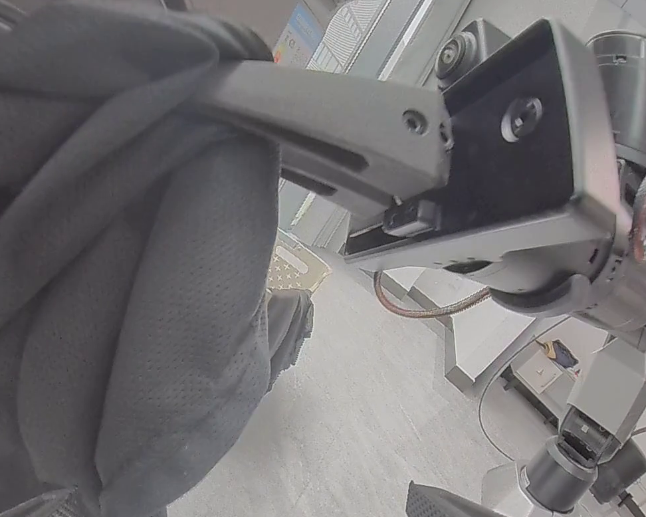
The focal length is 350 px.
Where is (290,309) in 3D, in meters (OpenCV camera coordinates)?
(-0.064, 0.102, 0.696)

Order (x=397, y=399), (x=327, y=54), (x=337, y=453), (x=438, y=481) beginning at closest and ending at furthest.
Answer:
(x=337, y=453), (x=438, y=481), (x=397, y=399), (x=327, y=54)

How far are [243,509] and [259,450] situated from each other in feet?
0.55

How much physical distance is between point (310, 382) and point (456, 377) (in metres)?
1.11

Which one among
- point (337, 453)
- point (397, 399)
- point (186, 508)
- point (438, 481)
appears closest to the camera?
point (186, 508)

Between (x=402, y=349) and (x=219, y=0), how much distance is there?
1800 millimetres

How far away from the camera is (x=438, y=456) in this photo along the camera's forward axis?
1.16 m

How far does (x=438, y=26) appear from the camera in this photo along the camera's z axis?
180.6cm

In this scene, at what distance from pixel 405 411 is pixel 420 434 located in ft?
0.36

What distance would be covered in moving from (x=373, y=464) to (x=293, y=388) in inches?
13.25

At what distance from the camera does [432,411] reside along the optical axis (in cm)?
143.3

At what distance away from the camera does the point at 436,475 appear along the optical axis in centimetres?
105.4

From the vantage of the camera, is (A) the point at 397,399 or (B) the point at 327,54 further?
(B) the point at 327,54

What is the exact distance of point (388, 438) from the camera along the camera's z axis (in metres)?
1.08

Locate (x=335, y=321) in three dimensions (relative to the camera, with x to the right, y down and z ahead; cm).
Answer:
(6.1, 28.6, 159.6)

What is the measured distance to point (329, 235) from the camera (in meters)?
2.27

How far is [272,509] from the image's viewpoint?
0.61 m

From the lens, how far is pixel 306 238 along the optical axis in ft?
7.17

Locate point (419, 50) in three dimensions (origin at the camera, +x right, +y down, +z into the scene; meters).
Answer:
(0.572, -1.148, 1.837)

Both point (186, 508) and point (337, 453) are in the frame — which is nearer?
point (186, 508)

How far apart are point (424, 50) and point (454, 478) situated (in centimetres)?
206.2

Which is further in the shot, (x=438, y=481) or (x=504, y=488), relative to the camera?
(x=438, y=481)

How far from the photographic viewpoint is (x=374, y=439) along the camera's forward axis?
1030mm
